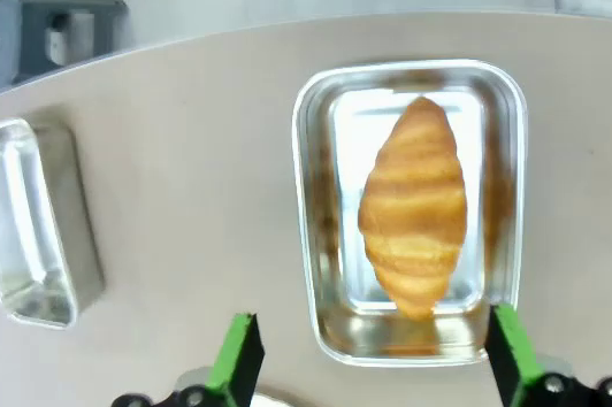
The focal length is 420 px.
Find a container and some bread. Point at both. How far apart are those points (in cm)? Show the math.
Container: at (312, 210), depth ≈ 24.0 cm
Bread: at (415, 223), depth ≈ 23.2 cm
Difference across the image ≈ 5.9 cm
Depth difference = 24.0 - 23.2 = 0.8 cm
Distance = sqrt(difference across the image^2 + depth difference^2) = sqrt(5.9^2 + 0.8^2) = 6.0 cm
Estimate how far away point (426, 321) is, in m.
0.286
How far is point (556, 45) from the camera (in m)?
0.242
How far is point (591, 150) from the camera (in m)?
0.257
